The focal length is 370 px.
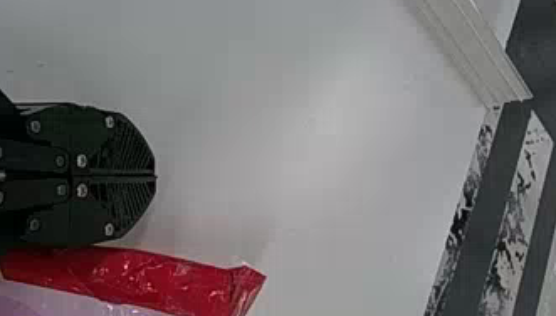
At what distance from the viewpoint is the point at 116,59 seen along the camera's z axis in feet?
0.66

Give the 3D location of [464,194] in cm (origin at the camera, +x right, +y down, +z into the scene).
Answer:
(92.2, 18.1, 182.1)

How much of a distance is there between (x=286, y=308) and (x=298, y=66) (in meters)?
0.18

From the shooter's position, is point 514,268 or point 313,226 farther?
point 514,268

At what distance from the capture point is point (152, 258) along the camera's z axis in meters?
0.19

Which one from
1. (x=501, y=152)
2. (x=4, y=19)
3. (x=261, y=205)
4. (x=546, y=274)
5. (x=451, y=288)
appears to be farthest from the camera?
(x=546, y=274)

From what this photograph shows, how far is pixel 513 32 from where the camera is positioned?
2135 mm

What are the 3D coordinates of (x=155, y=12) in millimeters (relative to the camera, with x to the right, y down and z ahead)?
(-72, -85, 215)

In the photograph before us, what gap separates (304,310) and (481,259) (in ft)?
6.51

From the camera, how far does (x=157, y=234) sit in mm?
211

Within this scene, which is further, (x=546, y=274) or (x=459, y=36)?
(x=546, y=274)

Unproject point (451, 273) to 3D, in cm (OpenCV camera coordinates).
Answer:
(82.7, 55.3, 174.0)

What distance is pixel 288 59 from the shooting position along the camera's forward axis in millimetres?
270

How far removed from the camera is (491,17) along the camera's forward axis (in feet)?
1.44

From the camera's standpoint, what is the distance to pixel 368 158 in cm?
31.8

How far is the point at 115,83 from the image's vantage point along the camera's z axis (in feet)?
0.66

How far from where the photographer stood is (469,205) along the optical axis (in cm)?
184.7

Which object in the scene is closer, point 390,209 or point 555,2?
point 390,209

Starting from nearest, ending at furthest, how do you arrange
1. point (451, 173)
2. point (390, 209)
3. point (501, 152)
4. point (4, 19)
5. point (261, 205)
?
point (4, 19) → point (261, 205) → point (390, 209) → point (451, 173) → point (501, 152)

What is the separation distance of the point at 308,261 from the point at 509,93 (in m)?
0.31

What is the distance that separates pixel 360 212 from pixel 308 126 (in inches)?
3.53

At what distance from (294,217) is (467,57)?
10.35 inches

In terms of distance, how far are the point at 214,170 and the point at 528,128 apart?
2548mm
